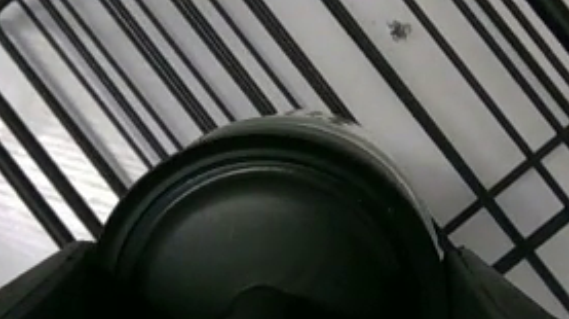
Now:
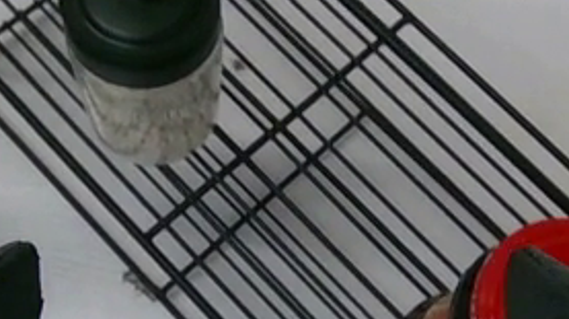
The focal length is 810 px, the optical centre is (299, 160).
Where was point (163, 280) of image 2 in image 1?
out of view
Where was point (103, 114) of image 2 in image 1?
out of view
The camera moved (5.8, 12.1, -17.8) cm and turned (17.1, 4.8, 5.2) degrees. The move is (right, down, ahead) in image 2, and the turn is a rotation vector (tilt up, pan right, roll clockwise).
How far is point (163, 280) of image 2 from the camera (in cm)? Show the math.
Match in image 1: out of view, so can't triangulate
Depth ≈ 51.8 cm
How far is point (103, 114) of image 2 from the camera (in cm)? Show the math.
Match in image 1: out of view, so can't triangulate
Depth ≈ 35.3 cm
